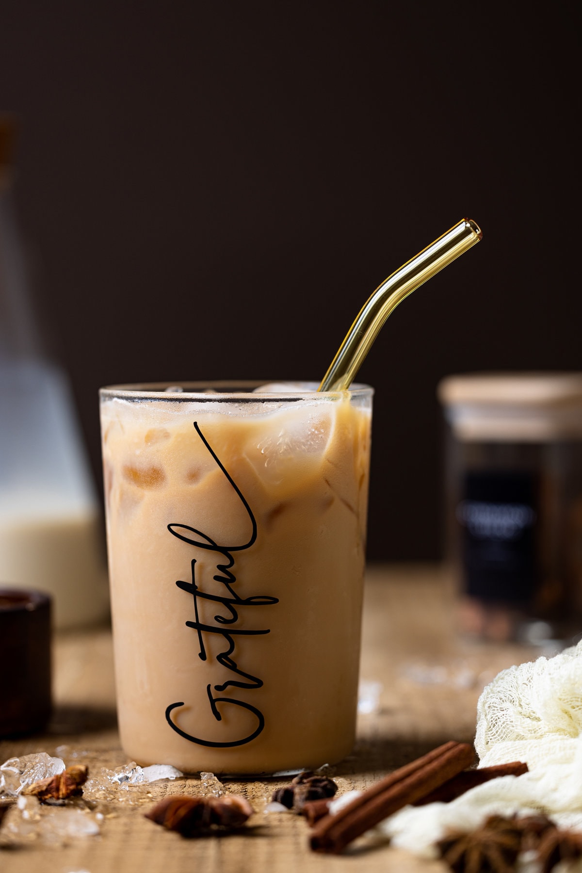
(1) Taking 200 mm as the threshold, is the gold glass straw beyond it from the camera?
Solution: yes
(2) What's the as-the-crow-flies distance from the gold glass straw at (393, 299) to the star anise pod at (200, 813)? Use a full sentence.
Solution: The actual distance between the gold glass straw at (393, 299) and the star anise pod at (200, 813) is close to 159 mm.
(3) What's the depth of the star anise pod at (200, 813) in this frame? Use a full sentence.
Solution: The star anise pod at (200, 813) is at a depth of 412 mm.
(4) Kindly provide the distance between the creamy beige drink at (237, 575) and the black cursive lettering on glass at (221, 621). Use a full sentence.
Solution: The vector from the creamy beige drink at (237, 575) to the black cursive lettering on glass at (221, 621) has a length of 14 mm.
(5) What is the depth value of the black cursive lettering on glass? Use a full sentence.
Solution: The depth of the black cursive lettering on glass is 443 mm.
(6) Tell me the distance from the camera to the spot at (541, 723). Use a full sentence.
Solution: In this image, the depth of the spot at (541, 723) is roughly 442 mm.
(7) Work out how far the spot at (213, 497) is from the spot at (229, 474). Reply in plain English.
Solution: Straight-line distance, the spot at (213, 497) to the spot at (229, 474): 8 mm.
